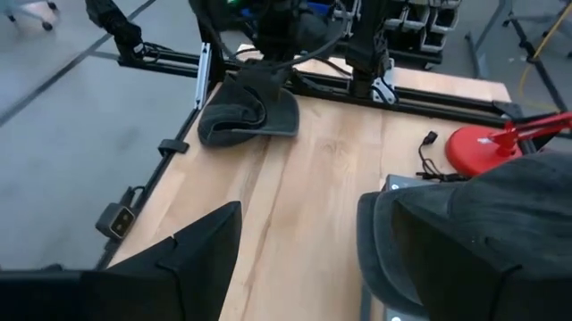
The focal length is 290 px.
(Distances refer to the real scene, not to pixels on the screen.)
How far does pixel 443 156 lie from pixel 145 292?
675 mm

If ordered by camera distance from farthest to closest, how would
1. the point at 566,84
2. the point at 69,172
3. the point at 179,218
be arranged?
the point at 566,84
the point at 69,172
the point at 179,218

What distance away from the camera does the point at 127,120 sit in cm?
192.6

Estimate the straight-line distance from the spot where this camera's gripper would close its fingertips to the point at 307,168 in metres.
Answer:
0.486

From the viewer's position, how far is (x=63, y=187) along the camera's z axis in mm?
1590

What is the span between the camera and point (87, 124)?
190.5 centimetres

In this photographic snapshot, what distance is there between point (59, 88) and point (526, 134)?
8.993 ft

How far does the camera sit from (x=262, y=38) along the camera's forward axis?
1.233 feet

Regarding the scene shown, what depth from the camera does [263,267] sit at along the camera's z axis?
18.42 inches

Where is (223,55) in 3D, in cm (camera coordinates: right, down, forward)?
(-17.5, -29.5, 78.6)

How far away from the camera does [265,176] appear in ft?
1.902

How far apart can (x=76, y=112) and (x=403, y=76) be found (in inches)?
84.45

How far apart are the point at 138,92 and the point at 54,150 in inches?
26.14

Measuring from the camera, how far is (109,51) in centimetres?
246.9

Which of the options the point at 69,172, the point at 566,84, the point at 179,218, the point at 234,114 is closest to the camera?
the point at 179,218

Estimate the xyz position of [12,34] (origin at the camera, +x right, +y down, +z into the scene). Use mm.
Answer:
(-2523, -1180, 2611)

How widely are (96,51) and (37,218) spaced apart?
1650 mm

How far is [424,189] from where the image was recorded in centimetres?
32.6

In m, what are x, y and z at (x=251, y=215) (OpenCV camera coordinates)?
(-0.066, 0.096, 0.525)

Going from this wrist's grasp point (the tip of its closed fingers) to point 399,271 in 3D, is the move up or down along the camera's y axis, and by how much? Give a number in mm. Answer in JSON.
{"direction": "down", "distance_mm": 94}

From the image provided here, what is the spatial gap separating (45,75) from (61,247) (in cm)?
161.8

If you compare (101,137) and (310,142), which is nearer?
(310,142)

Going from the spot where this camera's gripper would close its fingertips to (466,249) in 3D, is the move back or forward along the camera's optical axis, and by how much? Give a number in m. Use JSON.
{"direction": "back", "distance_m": 0.043}

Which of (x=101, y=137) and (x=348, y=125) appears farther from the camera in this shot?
(x=101, y=137)

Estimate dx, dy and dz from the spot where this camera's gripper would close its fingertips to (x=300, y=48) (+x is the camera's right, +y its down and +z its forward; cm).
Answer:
(0.7, -16.8, 26.5)

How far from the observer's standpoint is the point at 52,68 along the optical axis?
7.568 ft

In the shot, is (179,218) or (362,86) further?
(362,86)
